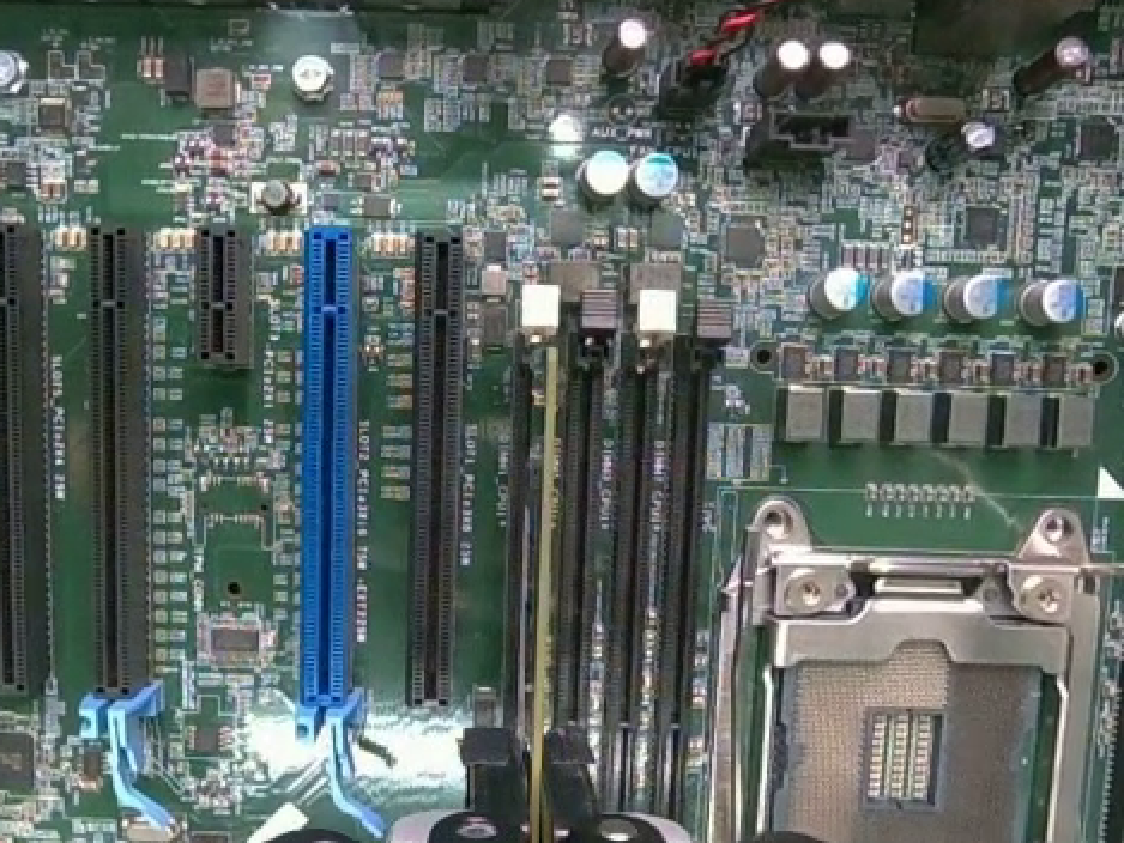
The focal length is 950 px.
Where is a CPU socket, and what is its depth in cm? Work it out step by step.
Pixel: (911, 722)
Opposite edges: (717, 704), (1093, 720)
Size in pixels = sqrt((1093 - 717)^2 + (720 - 704)^2) = 376 px
Real size ≈ 7.7 cm
Distance = focal length * real size / size in pixels = 950 * 7.7 / 376 = 19.5 cm
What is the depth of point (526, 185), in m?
0.183
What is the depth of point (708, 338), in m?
0.167
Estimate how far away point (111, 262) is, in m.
0.179
